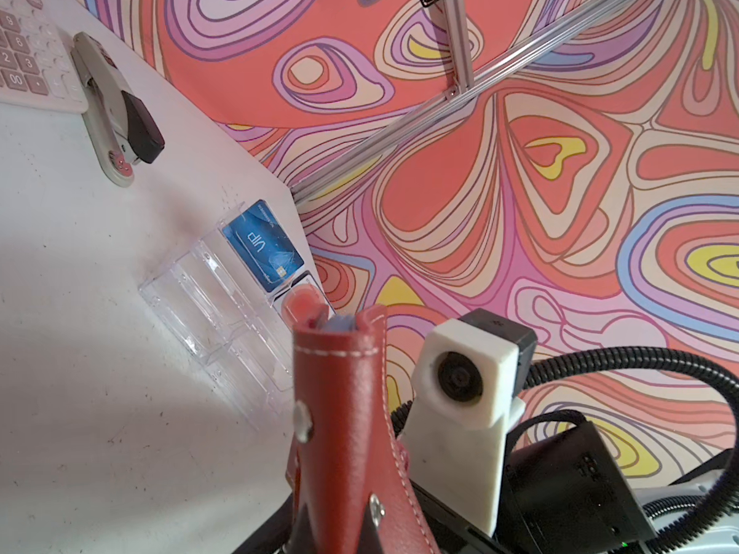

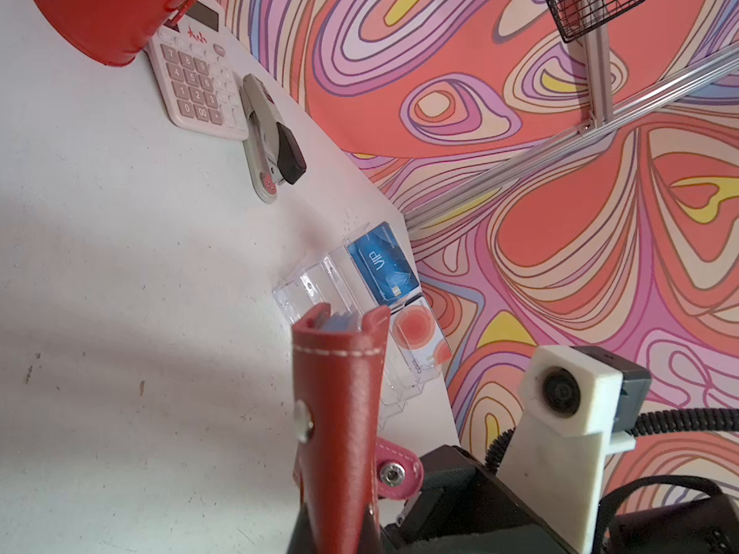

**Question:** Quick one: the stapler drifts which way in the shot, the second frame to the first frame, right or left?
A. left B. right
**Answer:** A

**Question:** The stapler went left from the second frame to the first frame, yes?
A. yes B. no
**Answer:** A

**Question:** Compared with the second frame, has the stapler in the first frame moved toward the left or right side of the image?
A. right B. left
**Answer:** B

